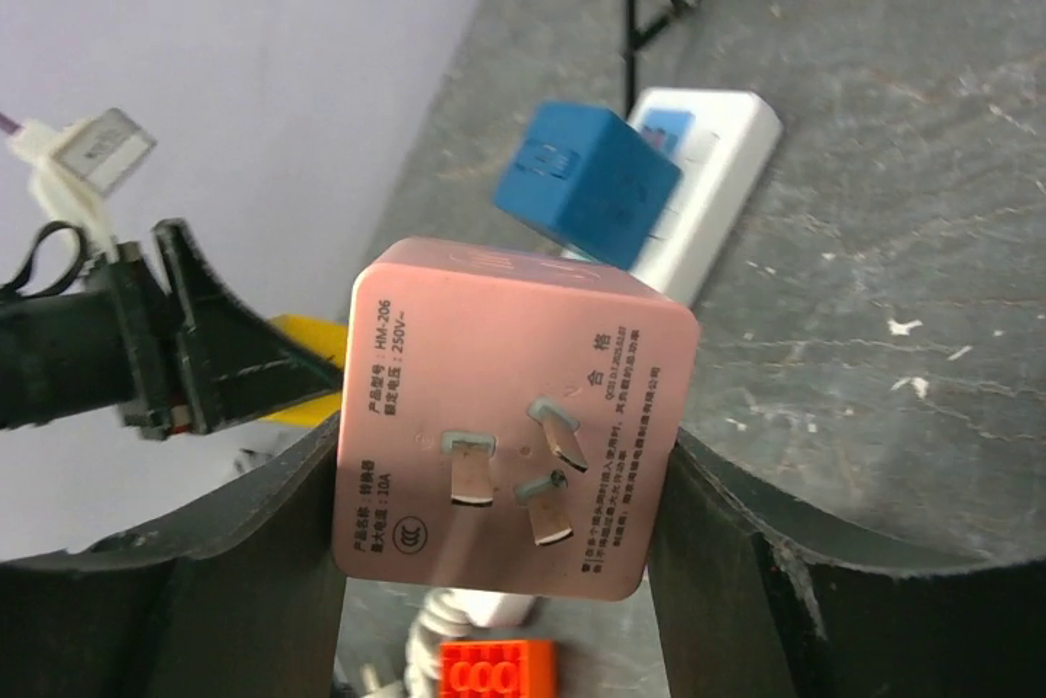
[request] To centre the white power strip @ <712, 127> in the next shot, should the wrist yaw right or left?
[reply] right
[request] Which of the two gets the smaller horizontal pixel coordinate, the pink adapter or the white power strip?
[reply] the pink adapter
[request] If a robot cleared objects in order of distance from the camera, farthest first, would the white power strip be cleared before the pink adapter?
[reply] yes
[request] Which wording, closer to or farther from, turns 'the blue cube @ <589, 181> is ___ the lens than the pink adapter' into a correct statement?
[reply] farther from
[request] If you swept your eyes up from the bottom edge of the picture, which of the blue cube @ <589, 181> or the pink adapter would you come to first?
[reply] the pink adapter
